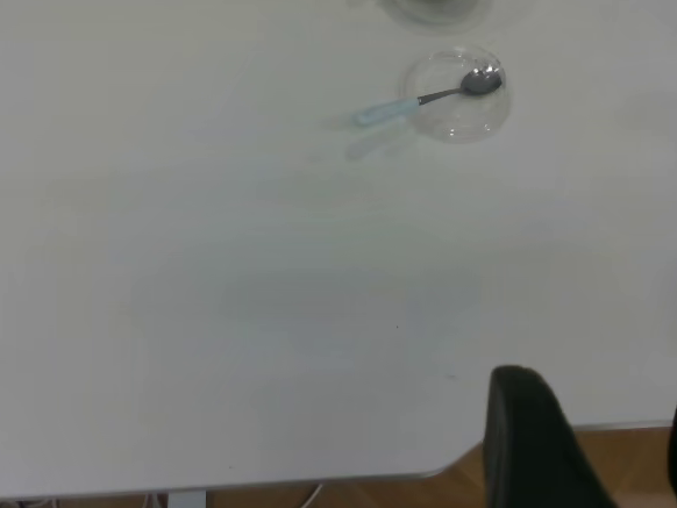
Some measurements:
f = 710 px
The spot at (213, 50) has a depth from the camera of 22.7 inches.
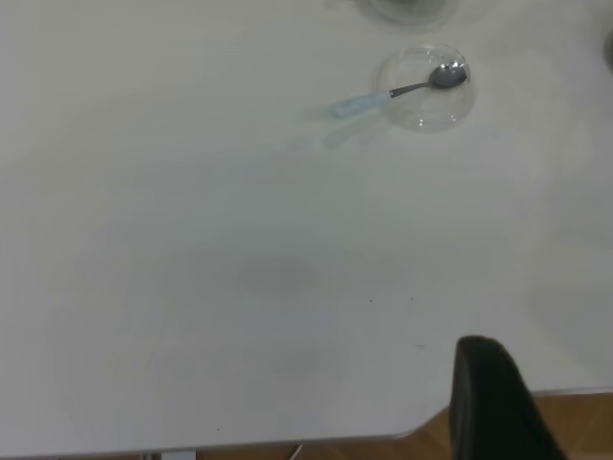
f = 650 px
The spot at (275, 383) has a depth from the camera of 17.9 inches.
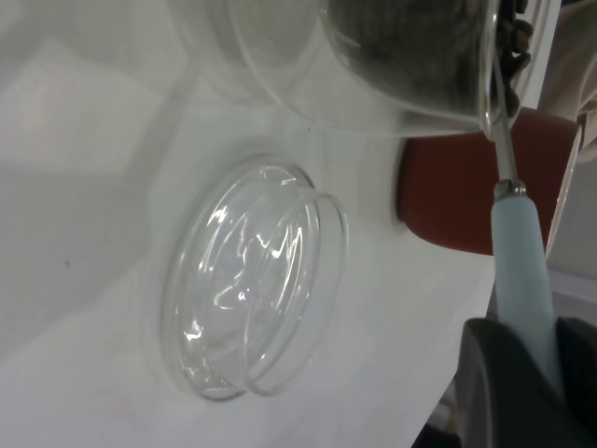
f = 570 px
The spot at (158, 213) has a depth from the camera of 6.4 inches.
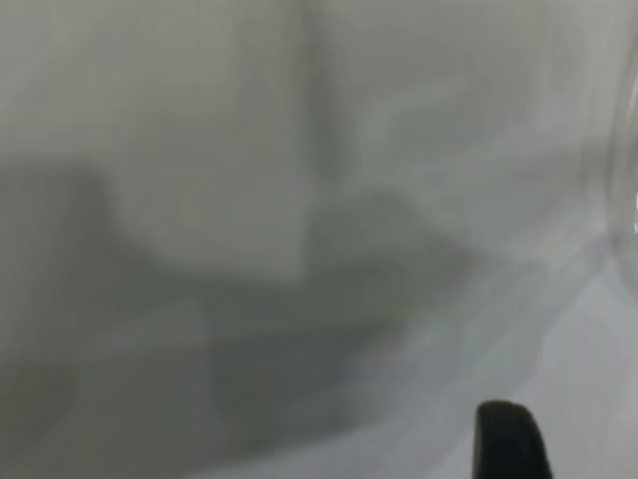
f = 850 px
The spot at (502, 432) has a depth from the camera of 4.3 inches.
